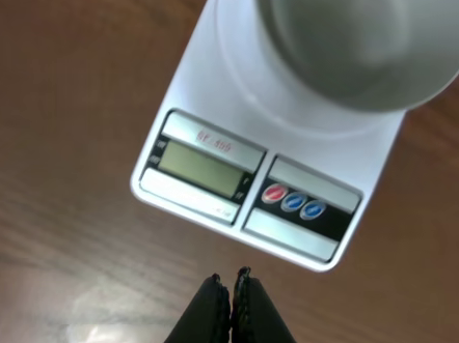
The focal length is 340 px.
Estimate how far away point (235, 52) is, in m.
0.199
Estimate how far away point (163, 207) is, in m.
0.218
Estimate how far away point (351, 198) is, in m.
0.228
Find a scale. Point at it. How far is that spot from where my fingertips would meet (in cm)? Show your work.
Where the fingertips would meet: at (229, 298), depth ≈ 9.5 cm
Scale: at (262, 159), depth ≈ 22.0 cm
Forward = object depth − fingertip depth = 22.0 − 9.5 = 12.5 cm
Right of the fingertips ≈ 2.0 cm
Down from the fingertips ≈ -4.7 cm
Total distance = √(forward² + right² + down²) = √(12.5² + 2.0² + (-4.7)²) = 13.5 cm
